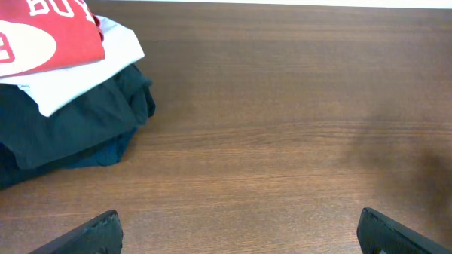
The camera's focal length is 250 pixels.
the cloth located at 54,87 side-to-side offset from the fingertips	left: 21.3 centimeters
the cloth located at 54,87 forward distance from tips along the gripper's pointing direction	20.1 centimeters
